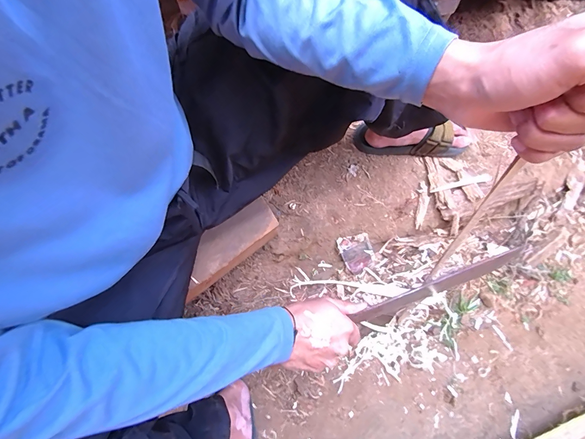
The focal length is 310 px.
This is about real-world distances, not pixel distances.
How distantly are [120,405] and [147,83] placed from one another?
266 millimetres

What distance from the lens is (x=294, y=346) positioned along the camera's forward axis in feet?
1.26

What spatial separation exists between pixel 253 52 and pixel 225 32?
0.118 ft

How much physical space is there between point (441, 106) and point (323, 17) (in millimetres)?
123

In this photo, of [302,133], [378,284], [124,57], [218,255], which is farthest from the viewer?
[378,284]

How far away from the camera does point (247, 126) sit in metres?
0.41

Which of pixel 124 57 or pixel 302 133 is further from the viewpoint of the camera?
pixel 302 133

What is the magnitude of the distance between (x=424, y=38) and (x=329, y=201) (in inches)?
20.30

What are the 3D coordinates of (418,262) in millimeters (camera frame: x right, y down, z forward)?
(316, 108, 778)

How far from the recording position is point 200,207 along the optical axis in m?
0.47

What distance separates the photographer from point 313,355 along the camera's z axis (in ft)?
1.29

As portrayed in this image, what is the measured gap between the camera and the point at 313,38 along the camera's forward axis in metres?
0.27

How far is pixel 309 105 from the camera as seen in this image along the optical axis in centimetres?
38.1

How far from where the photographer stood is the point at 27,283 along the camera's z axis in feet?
0.75

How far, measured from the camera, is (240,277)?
0.74 m

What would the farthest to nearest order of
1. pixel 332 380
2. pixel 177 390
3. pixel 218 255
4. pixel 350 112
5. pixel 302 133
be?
pixel 332 380 > pixel 218 255 > pixel 302 133 > pixel 350 112 > pixel 177 390

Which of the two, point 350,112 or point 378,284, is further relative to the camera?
point 378,284

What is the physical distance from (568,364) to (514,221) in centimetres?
33.2

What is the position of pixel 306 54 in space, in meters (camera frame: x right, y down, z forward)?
(0.013, -0.150, 0.283)

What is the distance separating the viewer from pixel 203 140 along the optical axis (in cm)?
42.6

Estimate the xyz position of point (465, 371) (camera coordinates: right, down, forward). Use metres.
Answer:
(0.378, 0.333, 0.681)

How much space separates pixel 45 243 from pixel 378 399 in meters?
0.66

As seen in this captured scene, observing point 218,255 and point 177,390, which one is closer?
point 177,390
